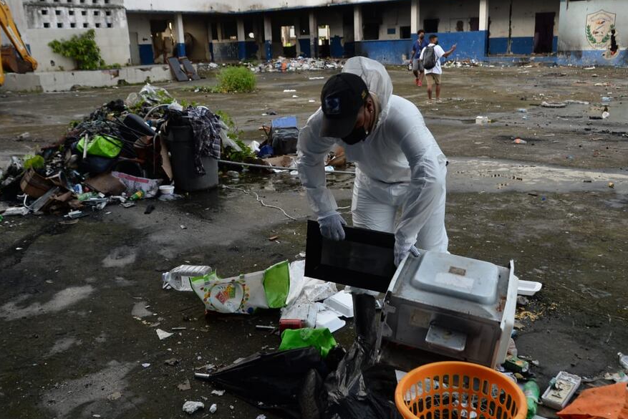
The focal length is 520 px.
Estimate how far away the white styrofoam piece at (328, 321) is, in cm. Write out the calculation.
Edges: (314, 322), (345, 321)
Actual span ~ 20.0 cm
Span in the image = sqrt((345 - 314)**2 + (322 - 321)**2) = 31 px
Distance = focal length * actual span / span in the image = 520 * 20.0 / 31 = 335.5 cm
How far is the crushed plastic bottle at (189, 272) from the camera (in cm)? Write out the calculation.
Edges: (164, 272), (212, 272)
Actual span ~ 37.3 cm
Span in the image = 212 - 164 = 48 px
Distance = focal length * actual span / span in the image = 520 * 37.3 / 48 = 404.1 cm
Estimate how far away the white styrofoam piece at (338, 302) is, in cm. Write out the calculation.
Edges: (323, 302), (353, 302)
Actual span ~ 20.4 cm
Span in the image = 353 - 323 = 30 px
Distance = focal length * actual span / span in the image = 520 * 20.4 / 30 = 353.6 cm
